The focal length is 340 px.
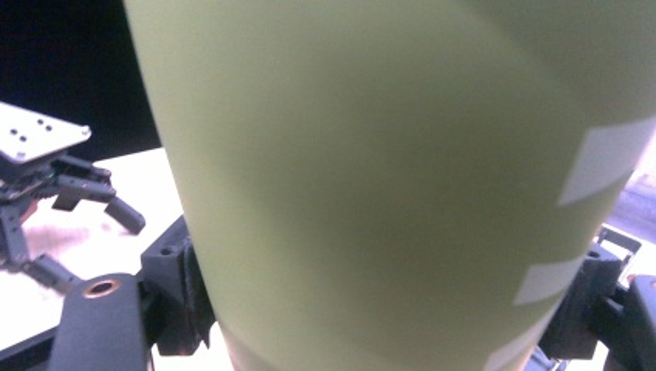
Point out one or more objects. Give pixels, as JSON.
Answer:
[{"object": "bottle", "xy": [372, 178]}]

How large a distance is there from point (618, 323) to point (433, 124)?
0.064 meters

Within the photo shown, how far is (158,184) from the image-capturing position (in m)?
0.427

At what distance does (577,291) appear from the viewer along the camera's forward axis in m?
0.068

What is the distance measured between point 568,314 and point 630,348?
0.010 metres

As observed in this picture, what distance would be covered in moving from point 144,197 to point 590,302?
43.2 cm

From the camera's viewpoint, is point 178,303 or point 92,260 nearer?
point 178,303

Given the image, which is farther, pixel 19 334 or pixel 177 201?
pixel 177 201

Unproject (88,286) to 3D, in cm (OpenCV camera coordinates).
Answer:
(-4.5, 1.9, 6.2)

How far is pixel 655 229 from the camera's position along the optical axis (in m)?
1.530

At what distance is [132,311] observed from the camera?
5.8 cm

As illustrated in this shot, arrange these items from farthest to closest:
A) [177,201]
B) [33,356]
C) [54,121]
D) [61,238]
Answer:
1. [177,201]
2. [61,238]
3. [54,121]
4. [33,356]

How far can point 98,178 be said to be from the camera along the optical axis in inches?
13.00

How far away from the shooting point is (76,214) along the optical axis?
1.206 feet

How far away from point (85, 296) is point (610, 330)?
10.0 cm

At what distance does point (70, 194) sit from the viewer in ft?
1.009

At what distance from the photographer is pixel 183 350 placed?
7.3cm

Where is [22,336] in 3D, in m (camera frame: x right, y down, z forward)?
(-0.223, 0.111, 0.246)
